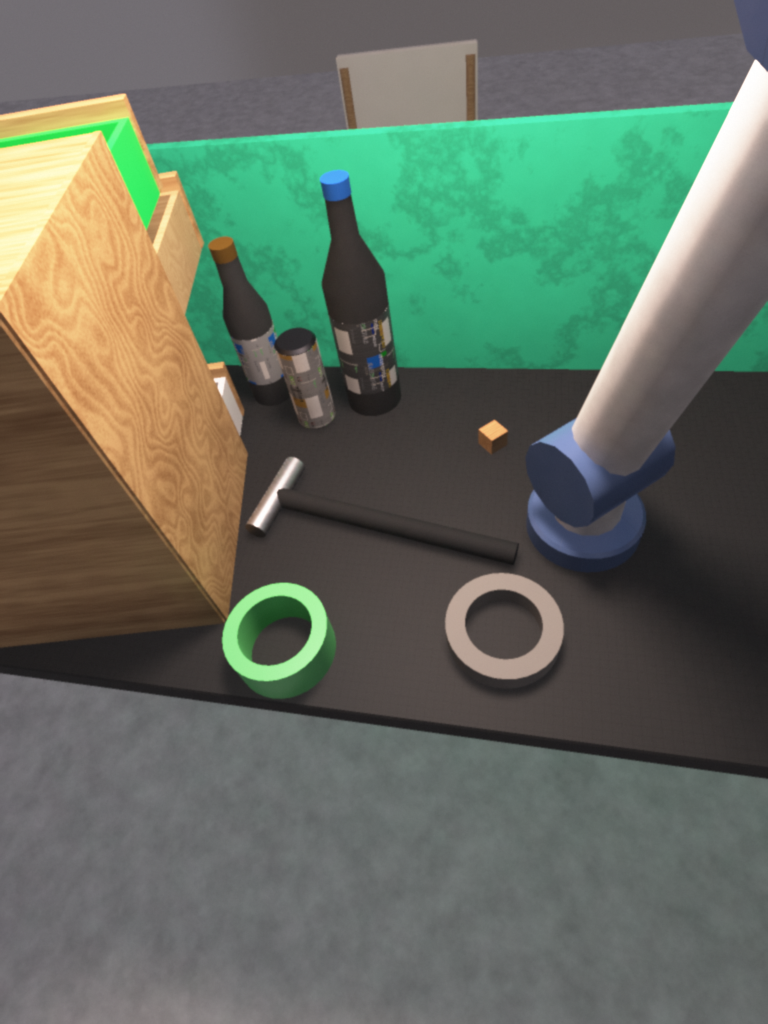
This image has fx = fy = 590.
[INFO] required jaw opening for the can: 50mm
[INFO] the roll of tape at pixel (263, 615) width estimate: 102mm
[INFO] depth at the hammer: 688mm
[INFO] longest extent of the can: 137mm
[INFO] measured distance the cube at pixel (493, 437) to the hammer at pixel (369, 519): 190mm
